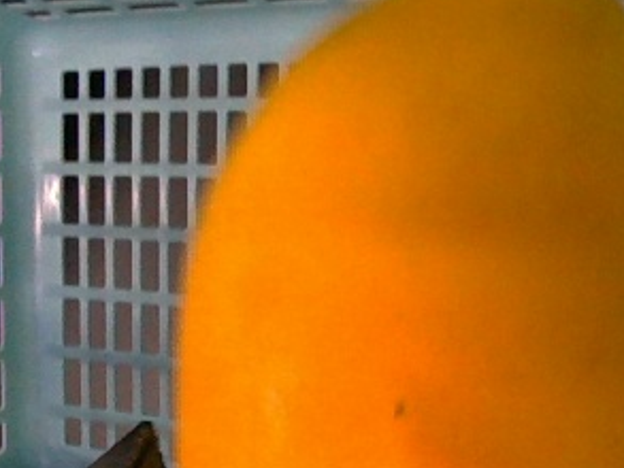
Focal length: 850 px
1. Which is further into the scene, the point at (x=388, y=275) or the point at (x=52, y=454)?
the point at (x=52, y=454)
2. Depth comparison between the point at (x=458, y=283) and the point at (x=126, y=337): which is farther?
the point at (x=126, y=337)
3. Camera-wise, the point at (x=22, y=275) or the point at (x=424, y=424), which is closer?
the point at (x=424, y=424)
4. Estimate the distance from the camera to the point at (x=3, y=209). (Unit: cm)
approx. 36.4 centimeters
